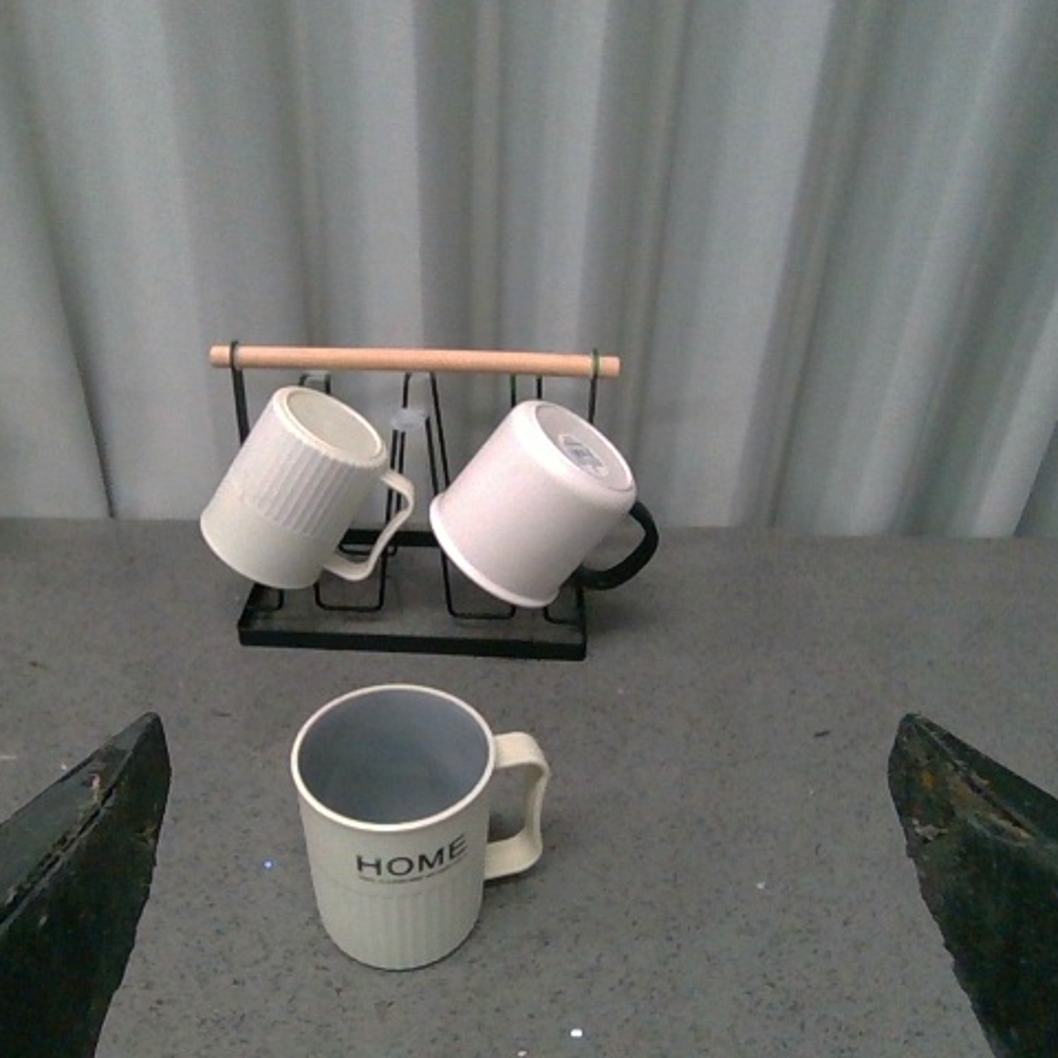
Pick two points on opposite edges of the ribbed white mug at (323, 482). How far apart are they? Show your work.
Real size ≈ 11.6 cm
Edges: (261, 585), (362, 420)
Apparent size = √((362 - 261)² + (585 - 420)²) = 193 px
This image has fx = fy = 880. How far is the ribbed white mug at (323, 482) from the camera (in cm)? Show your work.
Depth = focal length · real size / apparent size = 880 · 11.6 / 193 = 52.9 cm
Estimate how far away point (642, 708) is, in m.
0.521
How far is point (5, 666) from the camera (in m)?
0.554
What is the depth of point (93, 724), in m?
0.510
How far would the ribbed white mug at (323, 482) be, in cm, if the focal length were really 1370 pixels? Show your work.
Depth = focal length · real size / apparent size = 1370 · 11.6 / 193 = 82.3 cm
